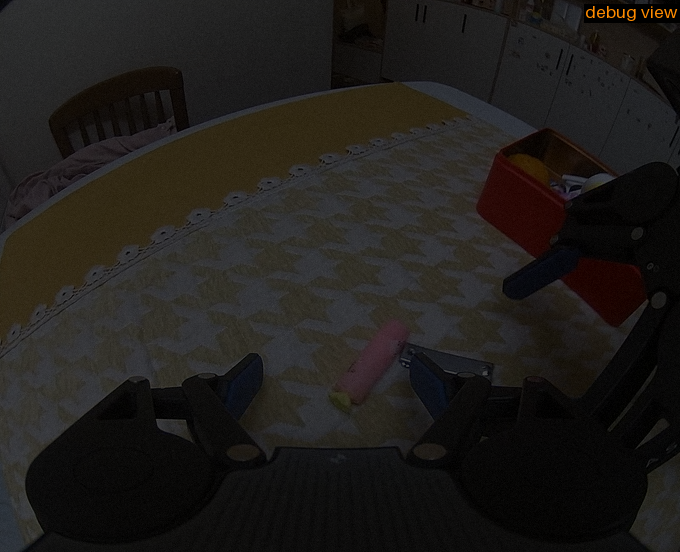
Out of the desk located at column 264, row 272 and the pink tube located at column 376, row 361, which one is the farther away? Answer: the desk
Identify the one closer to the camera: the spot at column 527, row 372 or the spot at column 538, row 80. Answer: the spot at column 527, row 372
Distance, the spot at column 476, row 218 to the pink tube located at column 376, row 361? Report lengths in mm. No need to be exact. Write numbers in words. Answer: one hundred seventy-seven millimetres
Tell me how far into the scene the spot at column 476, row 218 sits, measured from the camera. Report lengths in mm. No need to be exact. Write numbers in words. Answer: two hundred sixty-eight millimetres
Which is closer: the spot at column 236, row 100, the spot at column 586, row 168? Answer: the spot at column 586, row 168
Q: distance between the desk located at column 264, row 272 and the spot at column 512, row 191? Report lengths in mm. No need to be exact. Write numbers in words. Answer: two hundred ten millimetres
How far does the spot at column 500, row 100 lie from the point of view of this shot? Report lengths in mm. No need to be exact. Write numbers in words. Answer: one thousand six hundred forty-six millimetres
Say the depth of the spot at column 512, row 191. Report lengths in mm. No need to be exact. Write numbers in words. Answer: two hundred thirty millimetres
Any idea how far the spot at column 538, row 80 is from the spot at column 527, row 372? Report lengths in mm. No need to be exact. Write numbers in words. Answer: two thousand sixty-seven millimetres
